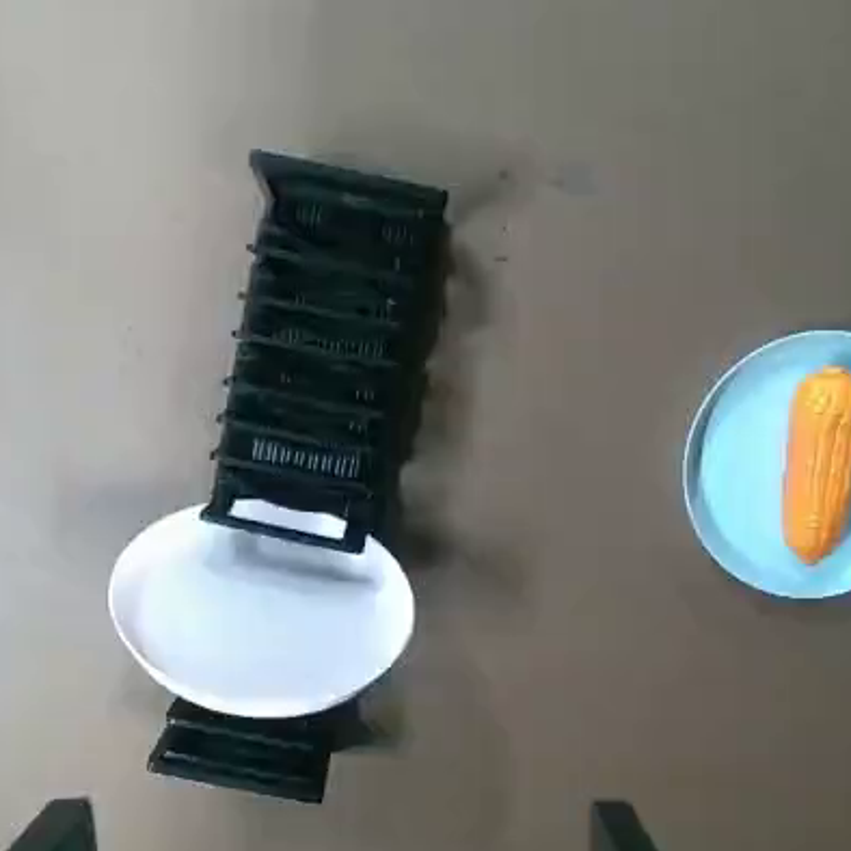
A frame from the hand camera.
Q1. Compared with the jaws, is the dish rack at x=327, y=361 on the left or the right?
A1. Left.

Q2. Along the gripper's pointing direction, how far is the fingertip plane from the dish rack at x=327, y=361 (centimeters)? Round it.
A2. Around 41 centimeters.

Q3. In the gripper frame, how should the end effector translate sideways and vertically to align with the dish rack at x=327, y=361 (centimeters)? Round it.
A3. 4 centimeters left and 11 centimeters up.

